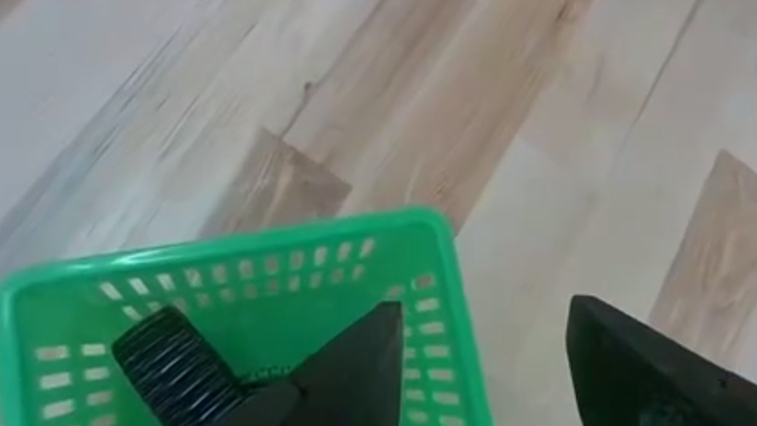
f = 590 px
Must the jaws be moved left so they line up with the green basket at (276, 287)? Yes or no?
Yes.
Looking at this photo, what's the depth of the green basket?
0.192 m.
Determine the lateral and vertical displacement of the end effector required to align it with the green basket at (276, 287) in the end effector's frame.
0.063 m left, 0.031 m down.
